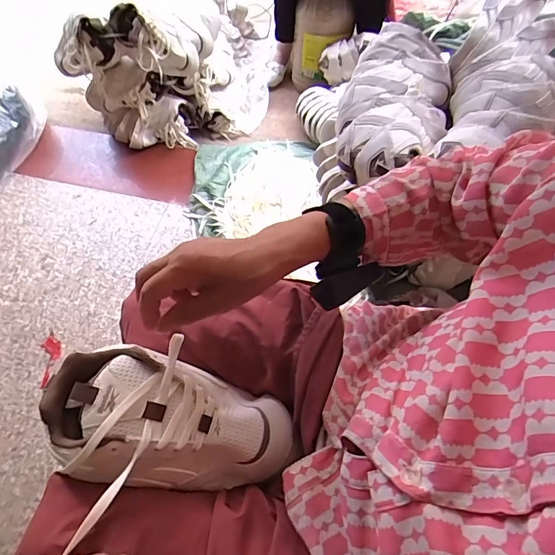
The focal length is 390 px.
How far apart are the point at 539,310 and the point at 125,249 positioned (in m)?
0.958

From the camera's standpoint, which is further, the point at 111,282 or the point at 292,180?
the point at 292,180

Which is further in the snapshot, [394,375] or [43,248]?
[43,248]

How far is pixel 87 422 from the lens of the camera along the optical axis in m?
0.346

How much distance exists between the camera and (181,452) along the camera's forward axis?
361 millimetres

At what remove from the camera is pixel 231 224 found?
3.325ft

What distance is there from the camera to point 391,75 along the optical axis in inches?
29.76

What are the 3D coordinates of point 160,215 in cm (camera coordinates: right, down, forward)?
(-32.1, -17.0, 107.9)

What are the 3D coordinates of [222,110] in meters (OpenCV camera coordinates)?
(-0.176, -0.533, 1.255)

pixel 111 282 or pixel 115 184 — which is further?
pixel 115 184

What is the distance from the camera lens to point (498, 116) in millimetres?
677

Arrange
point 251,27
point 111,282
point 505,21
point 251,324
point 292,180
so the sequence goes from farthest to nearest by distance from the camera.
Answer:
point 251,27 > point 292,180 > point 111,282 > point 505,21 > point 251,324

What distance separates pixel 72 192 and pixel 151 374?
37.53 inches

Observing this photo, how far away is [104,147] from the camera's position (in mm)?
1228

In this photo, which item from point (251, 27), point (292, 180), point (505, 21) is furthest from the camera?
point (251, 27)

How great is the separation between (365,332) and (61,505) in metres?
0.327

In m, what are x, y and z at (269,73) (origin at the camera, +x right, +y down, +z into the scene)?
(-0.029, -0.786, 1.512)

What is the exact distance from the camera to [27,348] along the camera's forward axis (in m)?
0.881

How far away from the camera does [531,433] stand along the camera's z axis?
205mm

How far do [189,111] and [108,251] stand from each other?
0.527 meters

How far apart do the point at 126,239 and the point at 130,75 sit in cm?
45.0

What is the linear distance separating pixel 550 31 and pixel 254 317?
859 millimetres

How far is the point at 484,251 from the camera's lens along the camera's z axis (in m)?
0.370
